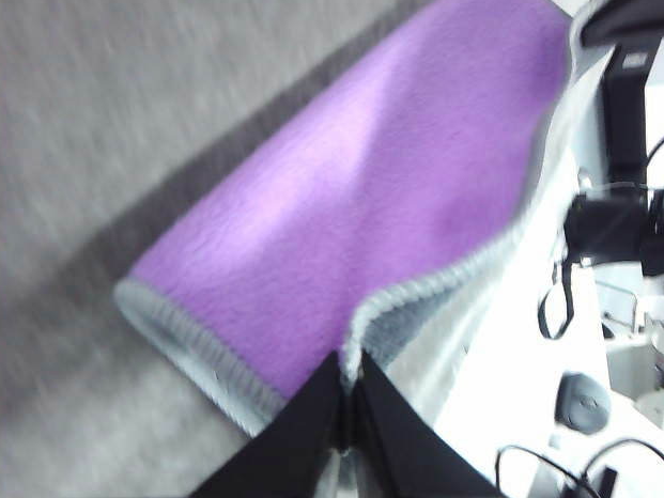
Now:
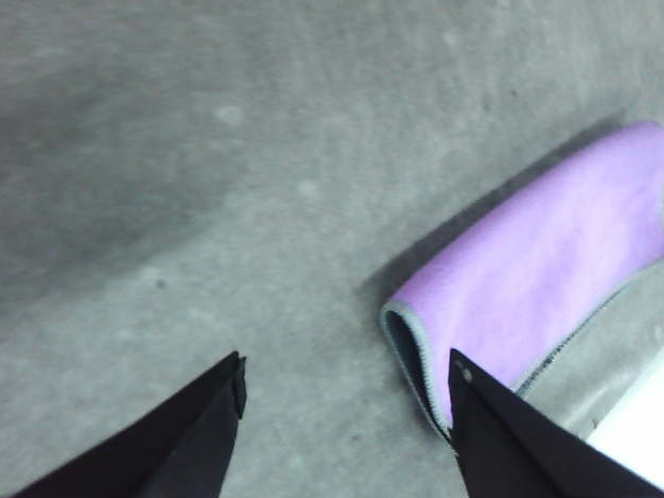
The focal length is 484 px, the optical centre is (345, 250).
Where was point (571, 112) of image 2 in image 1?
out of view
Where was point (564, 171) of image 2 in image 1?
[394, 57]
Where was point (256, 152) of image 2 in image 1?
out of view
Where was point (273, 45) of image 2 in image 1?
out of view
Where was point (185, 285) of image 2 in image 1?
out of view
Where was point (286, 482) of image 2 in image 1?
out of view
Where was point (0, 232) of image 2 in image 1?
out of view
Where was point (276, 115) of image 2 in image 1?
out of view
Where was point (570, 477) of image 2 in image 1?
on the gripper
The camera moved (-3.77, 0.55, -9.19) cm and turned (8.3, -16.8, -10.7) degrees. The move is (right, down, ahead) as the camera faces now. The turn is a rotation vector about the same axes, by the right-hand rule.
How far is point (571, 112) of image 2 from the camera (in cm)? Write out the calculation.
In image 1: out of view, so can't triangulate
Depth ≈ 31.6 cm
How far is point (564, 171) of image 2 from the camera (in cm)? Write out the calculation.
In image 1: (394, 57)
Lens distortion: small
With the camera's turn undone = (394, 57) rotated by (-8.3, 16.8, 10.7) degrees = (571, 148)
Parallax in y = 148 - 171 = -23 px
Pixels from centre = 148 - 250 = -102 px
Depth = (focal length × move down - pixels from centre × move ahead) / parallax = (484 × 0.55 - (-102) × (-9.19)) / (-23) = (266.2 - 937.38) / (-23) = -671.18 / (-23) = 29.2 cm
